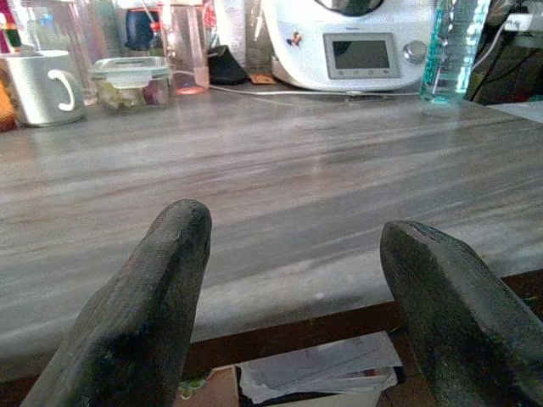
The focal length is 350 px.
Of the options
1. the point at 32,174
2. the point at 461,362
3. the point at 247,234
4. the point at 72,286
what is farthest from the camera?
the point at 32,174

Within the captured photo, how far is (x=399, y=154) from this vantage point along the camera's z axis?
1.189ft

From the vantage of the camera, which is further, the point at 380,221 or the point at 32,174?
the point at 32,174

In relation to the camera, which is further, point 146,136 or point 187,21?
point 187,21

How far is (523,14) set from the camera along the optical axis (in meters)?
0.648

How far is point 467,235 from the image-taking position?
0.236 metres

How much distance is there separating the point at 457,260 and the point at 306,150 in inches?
12.08

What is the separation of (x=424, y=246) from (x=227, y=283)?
0.134 metres

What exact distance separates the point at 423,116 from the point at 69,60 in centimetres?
48.4

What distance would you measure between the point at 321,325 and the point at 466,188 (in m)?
0.193

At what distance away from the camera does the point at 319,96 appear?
1.945 ft

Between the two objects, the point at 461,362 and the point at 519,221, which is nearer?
the point at 461,362

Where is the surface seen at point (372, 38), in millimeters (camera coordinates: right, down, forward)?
(166, -271, 575)

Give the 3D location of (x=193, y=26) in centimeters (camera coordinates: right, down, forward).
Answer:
(-14.1, -30.6, 60.6)

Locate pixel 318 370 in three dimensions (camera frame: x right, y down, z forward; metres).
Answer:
(0.087, 0.327, 0.660)

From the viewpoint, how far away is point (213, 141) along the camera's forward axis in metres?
0.396

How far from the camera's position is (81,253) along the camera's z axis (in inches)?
8.58

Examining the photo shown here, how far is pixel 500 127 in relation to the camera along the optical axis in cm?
45.1

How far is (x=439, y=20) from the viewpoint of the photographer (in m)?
0.508

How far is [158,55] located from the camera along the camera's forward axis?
0.650m

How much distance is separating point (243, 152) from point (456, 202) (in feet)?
0.680

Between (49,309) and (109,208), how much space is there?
0.102m

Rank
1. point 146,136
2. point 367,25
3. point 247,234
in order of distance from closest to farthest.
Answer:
point 247,234 < point 146,136 < point 367,25
